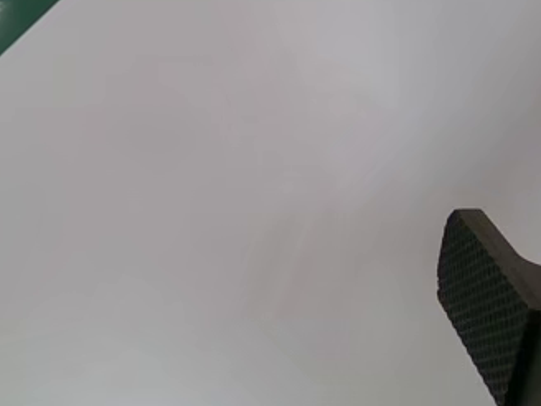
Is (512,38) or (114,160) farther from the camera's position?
(512,38)

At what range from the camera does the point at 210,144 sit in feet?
1.856

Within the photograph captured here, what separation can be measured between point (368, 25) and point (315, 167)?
174 millimetres

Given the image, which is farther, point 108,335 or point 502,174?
point 502,174

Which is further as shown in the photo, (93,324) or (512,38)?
(512,38)

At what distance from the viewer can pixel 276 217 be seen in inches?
22.21

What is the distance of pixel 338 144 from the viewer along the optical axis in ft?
2.031

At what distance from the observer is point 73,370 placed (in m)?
0.453

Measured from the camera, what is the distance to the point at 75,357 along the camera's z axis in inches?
17.99

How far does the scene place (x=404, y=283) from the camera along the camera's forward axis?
0.590 metres

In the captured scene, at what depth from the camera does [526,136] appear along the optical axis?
0.715 m

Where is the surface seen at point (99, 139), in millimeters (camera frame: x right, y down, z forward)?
(-129, -48, 527)

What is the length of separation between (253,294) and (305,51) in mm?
236

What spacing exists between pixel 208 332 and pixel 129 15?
0.880 ft

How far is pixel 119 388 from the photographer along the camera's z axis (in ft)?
1.514

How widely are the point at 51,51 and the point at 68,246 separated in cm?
15.9

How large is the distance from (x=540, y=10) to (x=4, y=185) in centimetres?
60.1

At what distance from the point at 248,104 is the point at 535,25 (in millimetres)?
367

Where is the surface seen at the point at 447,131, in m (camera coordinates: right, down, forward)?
(0.157, -0.065, 0.677)

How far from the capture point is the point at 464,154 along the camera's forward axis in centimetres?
67.3

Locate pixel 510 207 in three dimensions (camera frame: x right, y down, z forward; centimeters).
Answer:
(20.9, 0.4, 67.0)
